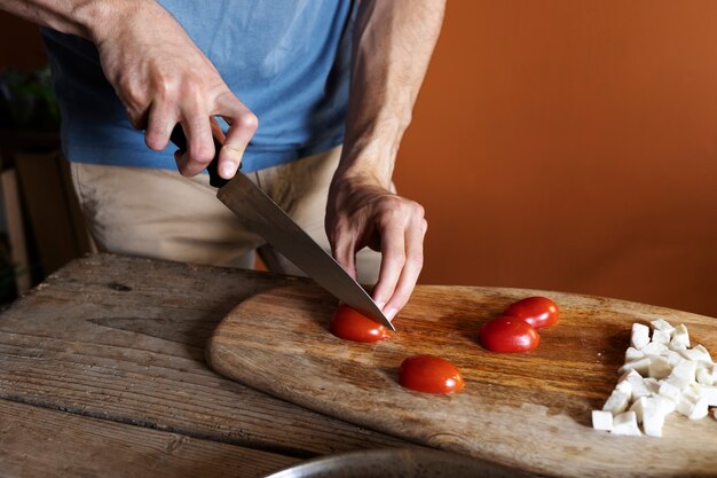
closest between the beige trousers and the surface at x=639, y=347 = surface at x=639, y=347
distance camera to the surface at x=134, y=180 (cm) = 136.7
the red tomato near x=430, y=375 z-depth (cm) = 103.7
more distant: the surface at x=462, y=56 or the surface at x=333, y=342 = surface at x=462, y=56
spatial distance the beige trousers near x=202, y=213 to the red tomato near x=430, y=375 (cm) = 45.0
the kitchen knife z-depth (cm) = 114.3
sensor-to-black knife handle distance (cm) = 110.6
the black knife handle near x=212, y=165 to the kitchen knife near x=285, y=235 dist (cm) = 9.5
